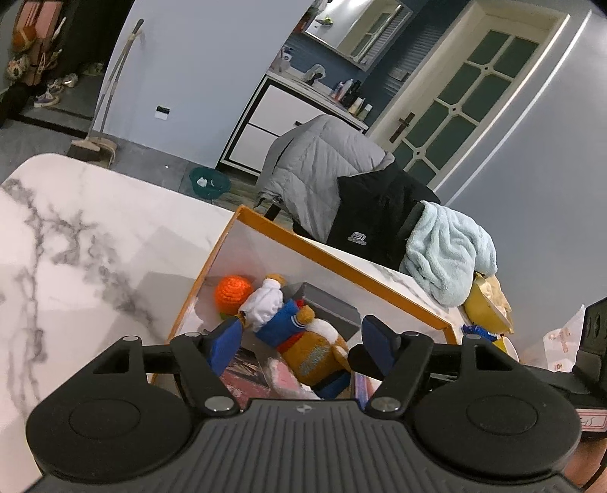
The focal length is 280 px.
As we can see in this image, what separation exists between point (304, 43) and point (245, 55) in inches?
26.75

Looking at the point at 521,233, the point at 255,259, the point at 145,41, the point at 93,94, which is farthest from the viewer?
the point at 93,94

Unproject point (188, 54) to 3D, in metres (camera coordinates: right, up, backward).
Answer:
(-0.623, 1.081, -1.161)

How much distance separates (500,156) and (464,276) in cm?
69.1

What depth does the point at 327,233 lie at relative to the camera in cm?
87.1

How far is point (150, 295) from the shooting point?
0.26 m

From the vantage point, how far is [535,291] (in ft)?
2.23

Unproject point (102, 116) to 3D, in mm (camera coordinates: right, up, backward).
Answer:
(-1157, 792, -1179)

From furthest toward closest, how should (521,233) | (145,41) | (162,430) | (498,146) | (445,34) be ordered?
(445,34) > (145,41) > (498,146) > (521,233) > (162,430)

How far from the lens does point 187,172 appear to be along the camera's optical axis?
1631mm

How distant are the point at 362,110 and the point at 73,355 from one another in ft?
6.77

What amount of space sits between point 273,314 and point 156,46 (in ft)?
5.33

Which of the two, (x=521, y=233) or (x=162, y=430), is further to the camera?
(x=521, y=233)

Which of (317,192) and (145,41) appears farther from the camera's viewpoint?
(145,41)

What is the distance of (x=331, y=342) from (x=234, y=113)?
1.63 metres

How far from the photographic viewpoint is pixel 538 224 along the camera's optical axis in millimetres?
722

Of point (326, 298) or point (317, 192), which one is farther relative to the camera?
point (317, 192)

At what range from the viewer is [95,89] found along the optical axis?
1.71m

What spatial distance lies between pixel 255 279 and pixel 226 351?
18.3cm

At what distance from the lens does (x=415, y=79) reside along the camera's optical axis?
4.710ft

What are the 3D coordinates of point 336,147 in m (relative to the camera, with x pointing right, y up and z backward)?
(0.097, 0.316, -0.794)

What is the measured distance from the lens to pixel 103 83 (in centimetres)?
107.7

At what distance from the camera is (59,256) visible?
21.3 cm
